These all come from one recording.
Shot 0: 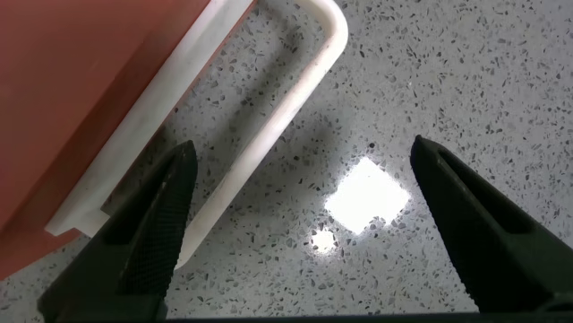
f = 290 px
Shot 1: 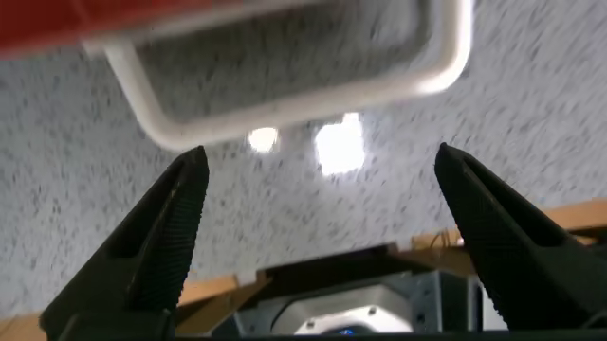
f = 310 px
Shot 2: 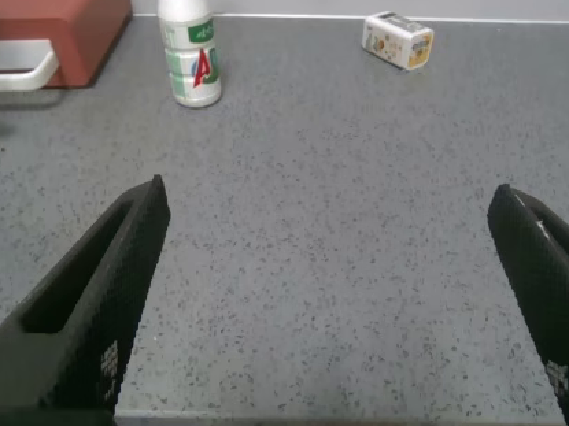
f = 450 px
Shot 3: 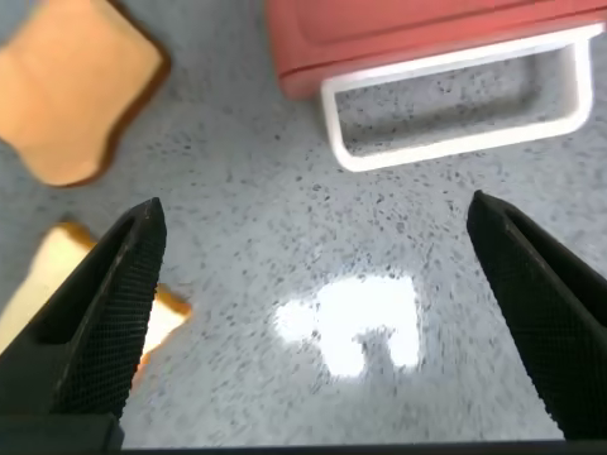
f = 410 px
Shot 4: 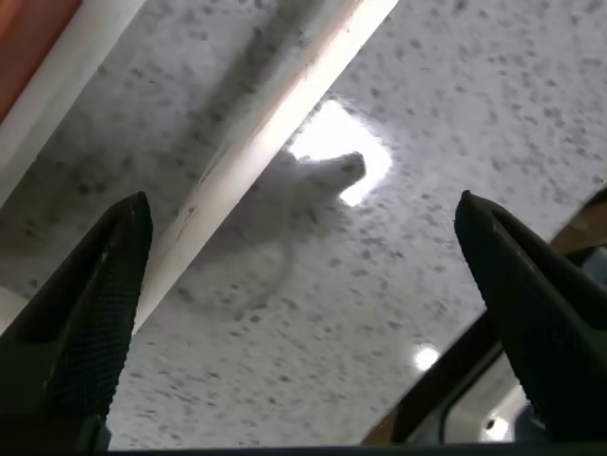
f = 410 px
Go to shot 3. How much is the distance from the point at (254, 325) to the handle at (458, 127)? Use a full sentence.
Measured in 3D, the distance from the point at (254, 325) to the handle at (458, 127) is 19.9 cm.
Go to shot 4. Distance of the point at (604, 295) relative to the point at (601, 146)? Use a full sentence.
The direct distance between the point at (601, 146) and the point at (604, 295) works out to 12.9 cm.
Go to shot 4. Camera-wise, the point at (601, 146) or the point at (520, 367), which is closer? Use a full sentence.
Comparing how far the point at (601, 146) and the point at (520, 367) are from the camera, the nearer is the point at (520, 367).
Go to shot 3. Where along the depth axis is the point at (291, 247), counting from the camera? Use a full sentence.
Relative to the camera, the point at (291, 247) sits at a depth of 29.0 cm.
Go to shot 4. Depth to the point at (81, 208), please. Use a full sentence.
The camera is separated from the point at (81, 208) by 13.3 cm.
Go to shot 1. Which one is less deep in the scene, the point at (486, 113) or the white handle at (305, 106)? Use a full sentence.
The point at (486, 113) and the white handle at (305, 106) differ in depth, and the closer of them is the white handle at (305, 106).
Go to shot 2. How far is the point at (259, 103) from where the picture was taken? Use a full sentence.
The distance between the lens and the point at (259, 103) is 47.6 cm.
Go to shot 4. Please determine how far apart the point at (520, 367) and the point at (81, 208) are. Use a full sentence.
A string stretched from the point at (520, 367) to the point at (81, 208) would measure 13.5 cm.
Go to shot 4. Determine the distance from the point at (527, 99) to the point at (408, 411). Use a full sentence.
Measured in 3D, the distance from the point at (527, 99) to the point at (408, 411) is 22.3 cm.
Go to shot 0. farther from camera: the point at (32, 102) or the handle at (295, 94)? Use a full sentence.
Of the point at (32, 102) and the handle at (295, 94), the one sitting further away is the handle at (295, 94).
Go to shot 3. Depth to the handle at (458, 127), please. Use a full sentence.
The image puts the handle at (458, 127) at a depth of 28.1 cm.
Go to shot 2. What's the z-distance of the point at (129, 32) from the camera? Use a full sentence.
The depth of the point at (129, 32) is 61.0 cm.
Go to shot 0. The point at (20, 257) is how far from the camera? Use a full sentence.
The distance from the camera to the point at (20, 257) is 10.7 cm.
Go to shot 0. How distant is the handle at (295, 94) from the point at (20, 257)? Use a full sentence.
The point at (20, 257) and the handle at (295, 94) sit about 12.5 cm from each other.
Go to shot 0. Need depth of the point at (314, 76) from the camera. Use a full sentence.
From where the picture was taken, the point at (314, 76) is about 12.8 cm away.
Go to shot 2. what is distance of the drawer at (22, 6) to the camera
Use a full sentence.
The distance between the lens and the drawer at (22, 6) is 48.7 cm.
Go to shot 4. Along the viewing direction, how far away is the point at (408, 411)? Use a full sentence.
Looking through the camera, the point at (408, 411) is about 29.6 cm away.
